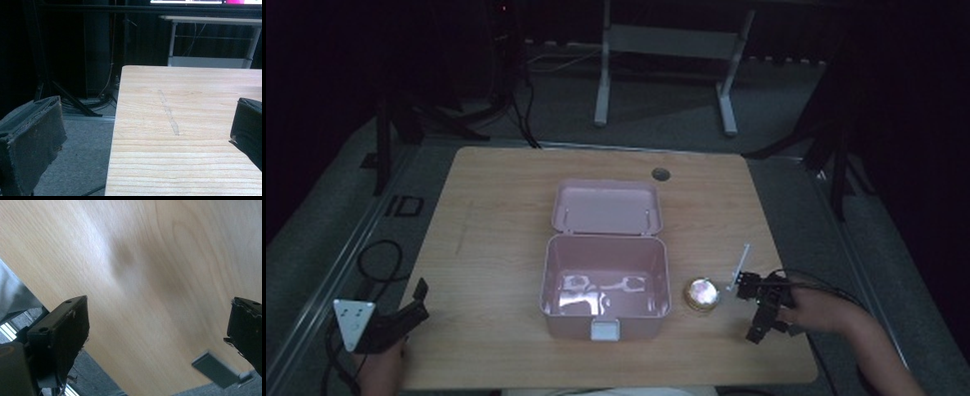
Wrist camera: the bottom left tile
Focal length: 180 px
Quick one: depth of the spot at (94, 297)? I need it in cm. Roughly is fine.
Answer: The spot at (94, 297) sits about 14 centimetres away.
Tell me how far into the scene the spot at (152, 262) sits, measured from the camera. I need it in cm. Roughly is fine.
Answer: The camera is 12 centimetres from the spot at (152, 262).
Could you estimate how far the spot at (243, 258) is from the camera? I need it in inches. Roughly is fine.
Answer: Around 4 inches.
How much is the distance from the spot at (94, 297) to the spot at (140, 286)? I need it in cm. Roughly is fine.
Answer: I get 4 centimetres.
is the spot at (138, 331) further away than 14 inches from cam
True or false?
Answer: False.
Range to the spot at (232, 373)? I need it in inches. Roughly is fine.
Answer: Its depth is about 6 inches.
